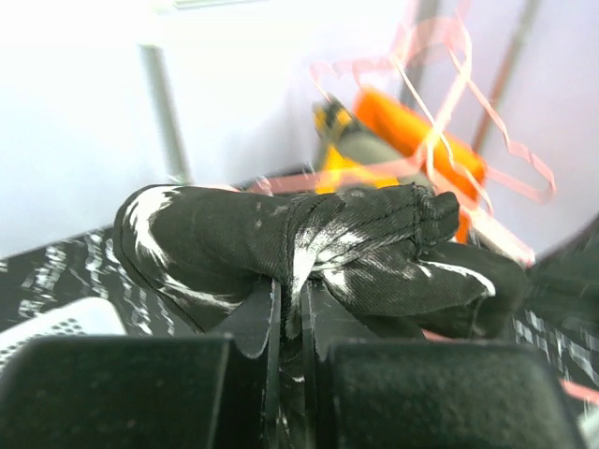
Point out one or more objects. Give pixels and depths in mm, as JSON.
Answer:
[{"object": "dark trousers", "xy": [356, 243], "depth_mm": 117}]

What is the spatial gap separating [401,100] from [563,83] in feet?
1.261

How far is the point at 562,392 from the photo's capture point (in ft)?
0.105

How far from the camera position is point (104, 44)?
54.8cm

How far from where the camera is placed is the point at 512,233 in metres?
0.756

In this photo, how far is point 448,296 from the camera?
0.124 metres

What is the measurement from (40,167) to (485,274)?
0.717m

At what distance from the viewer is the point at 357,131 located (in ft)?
1.803

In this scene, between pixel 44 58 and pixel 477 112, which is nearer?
pixel 44 58

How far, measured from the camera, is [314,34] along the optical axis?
0.702 metres

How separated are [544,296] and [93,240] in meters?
0.759

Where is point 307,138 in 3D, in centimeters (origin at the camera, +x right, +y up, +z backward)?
(1.6, 21.1, -86.7)

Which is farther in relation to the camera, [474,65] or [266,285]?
[474,65]

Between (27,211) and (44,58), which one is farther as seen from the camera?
(27,211)

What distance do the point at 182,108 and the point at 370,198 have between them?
0.635 meters

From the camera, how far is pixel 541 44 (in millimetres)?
598

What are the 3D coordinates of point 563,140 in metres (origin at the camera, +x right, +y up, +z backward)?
(0.447, 0.148, -0.613)

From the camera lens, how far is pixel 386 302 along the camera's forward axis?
0.118 m
